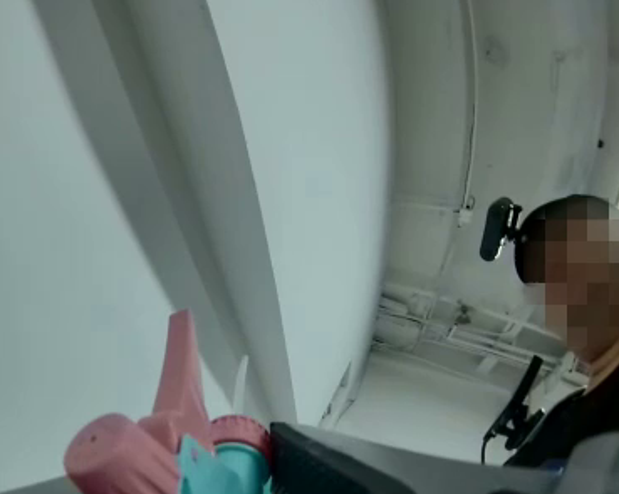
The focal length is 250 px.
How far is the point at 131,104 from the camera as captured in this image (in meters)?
0.337

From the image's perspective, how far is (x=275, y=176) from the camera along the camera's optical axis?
461 millimetres

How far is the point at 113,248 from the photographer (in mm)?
333

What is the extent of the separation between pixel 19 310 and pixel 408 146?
2.056 m

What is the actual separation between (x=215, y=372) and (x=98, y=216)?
52.8 centimetres

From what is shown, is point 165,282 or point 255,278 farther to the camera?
point 255,278

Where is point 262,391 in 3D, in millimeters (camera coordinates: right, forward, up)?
(-166, 911, -582)

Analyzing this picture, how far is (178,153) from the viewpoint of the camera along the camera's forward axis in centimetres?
43.5

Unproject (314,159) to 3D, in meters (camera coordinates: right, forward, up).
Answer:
(0.016, 0.607, 0.202)

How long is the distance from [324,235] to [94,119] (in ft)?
1.959

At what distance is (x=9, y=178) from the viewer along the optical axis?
18.1cm

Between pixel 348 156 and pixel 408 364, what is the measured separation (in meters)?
2.625

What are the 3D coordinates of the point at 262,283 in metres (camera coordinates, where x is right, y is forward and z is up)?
(-0.098, 0.532, -0.077)

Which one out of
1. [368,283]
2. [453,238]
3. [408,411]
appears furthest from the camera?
[408,411]

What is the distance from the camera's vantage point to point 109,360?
1.075ft

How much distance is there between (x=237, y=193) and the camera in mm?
429

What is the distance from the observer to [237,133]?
0.364 m

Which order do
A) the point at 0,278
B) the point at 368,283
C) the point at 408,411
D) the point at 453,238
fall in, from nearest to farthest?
the point at 0,278
the point at 368,283
the point at 453,238
the point at 408,411

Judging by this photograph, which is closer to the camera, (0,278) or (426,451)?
(0,278)

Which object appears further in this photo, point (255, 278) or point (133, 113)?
point (255, 278)

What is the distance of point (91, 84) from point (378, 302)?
2.411 m

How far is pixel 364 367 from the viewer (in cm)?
266.5

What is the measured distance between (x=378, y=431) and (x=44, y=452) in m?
2.595
